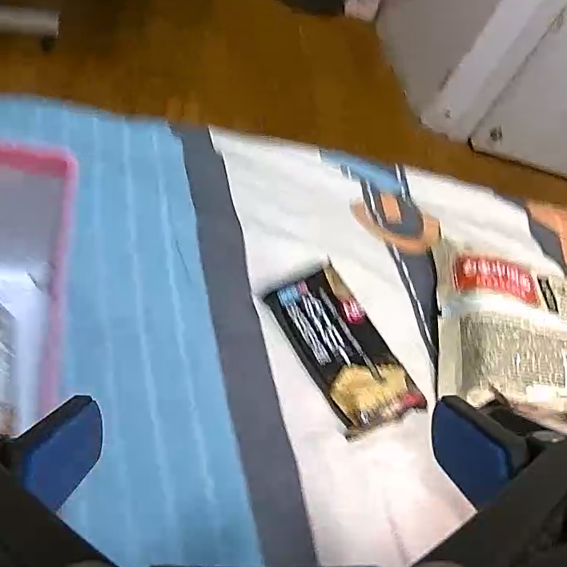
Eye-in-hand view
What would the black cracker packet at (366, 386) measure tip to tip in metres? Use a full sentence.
The longest measurement of the black cracker packet at (366, 386) is around 0.117 m.
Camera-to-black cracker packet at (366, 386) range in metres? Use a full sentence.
Relative to the camera, the black cracker packet at (366, 386) sits at a depth of 0.375 m.
